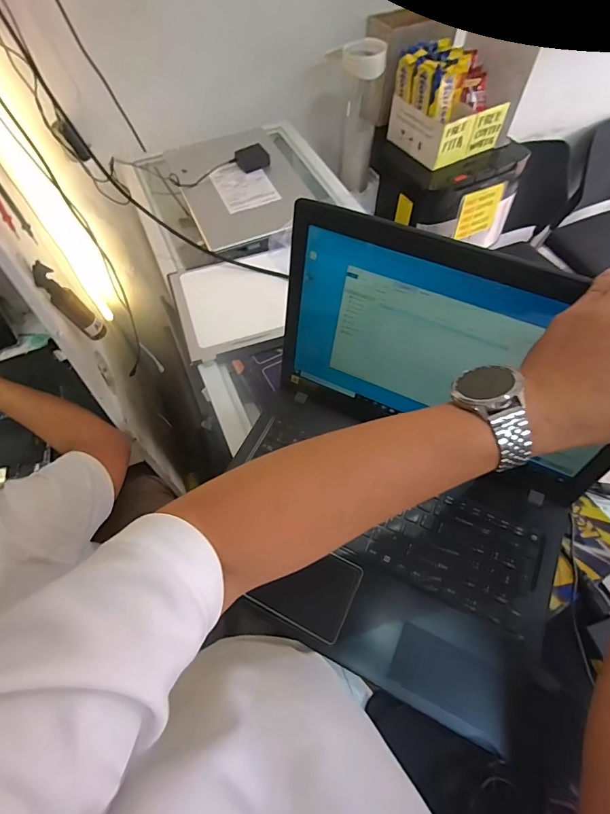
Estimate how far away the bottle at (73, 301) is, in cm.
68.0
